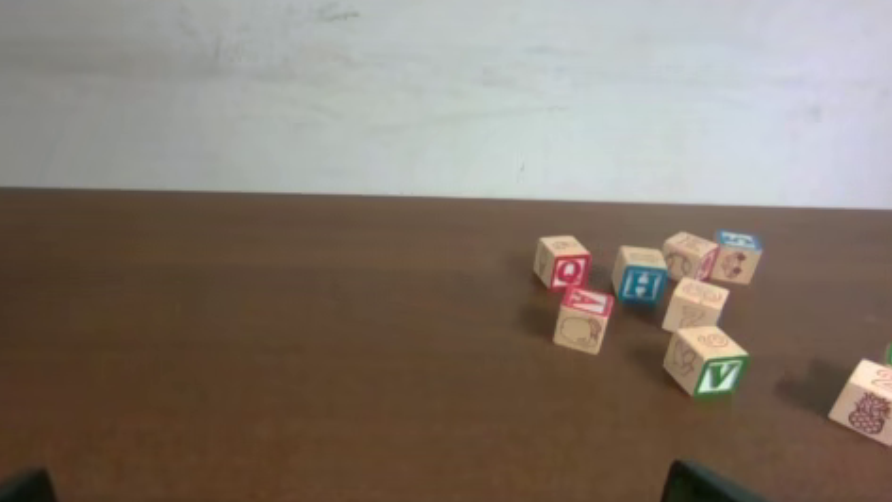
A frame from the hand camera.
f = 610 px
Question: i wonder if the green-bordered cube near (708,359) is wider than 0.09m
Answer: no

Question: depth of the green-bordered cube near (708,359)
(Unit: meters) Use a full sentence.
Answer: The camera sees the green-bordered cube near (708,359) at a depth of 0.354m.

